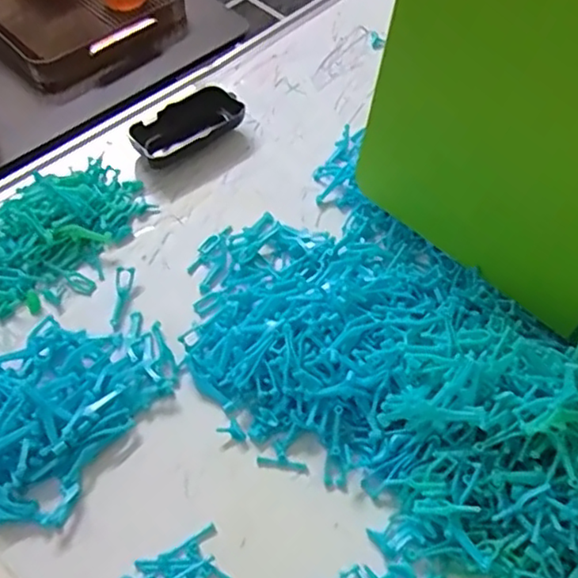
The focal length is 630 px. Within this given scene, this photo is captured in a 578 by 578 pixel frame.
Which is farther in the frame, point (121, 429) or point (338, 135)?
point (338, 135)

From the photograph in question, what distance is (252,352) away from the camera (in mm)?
448

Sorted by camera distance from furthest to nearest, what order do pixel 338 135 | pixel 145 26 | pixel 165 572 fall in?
pixel 145 26 → pixel 338 135 → pixel 165 572

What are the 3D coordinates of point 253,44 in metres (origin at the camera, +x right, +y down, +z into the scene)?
(-0.039, -0.267, 0.680)

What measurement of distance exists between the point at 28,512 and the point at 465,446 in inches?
10.88

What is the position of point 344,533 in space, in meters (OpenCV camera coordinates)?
(0.035, 0.155, 0.403)

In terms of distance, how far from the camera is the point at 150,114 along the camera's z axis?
58.6cm

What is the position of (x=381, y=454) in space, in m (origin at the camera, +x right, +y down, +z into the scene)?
(0.061, 0.109, 0.420)

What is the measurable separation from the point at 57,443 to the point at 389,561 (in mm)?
222

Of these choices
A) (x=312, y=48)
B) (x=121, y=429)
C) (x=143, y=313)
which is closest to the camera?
(x=121, y=429)

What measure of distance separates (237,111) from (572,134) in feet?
0.969

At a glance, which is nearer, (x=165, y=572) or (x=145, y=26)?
(x=165, y=572)

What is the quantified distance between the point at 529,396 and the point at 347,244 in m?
0.196

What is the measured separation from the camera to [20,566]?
381 mm

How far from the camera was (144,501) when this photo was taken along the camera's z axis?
1.325 ft

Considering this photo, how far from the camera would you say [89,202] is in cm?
51.7

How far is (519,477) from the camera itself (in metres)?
0.382

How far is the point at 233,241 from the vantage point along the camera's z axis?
0.519m

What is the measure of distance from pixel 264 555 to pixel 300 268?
0.215 m

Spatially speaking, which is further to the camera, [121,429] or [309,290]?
[309,290]

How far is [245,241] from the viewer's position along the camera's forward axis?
52.0cm

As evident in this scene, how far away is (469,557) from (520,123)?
0.347 metres

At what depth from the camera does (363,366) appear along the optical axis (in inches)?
16.96
